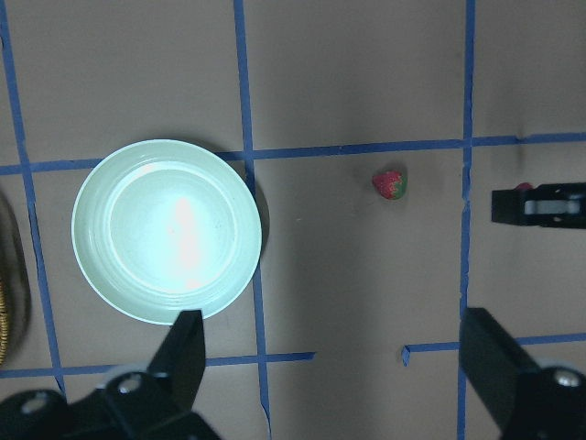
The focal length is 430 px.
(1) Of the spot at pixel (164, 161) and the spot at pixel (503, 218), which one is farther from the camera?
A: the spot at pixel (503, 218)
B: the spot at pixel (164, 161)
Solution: B
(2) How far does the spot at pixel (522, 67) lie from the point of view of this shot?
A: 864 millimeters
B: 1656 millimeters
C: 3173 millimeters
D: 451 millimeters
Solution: D
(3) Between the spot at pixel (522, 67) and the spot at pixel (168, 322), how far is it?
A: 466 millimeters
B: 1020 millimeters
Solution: A
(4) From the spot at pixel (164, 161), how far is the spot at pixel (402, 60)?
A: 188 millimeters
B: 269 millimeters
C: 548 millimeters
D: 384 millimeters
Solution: B
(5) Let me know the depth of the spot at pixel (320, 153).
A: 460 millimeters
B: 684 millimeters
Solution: A
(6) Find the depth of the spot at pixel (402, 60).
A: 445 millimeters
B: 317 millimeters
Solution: A
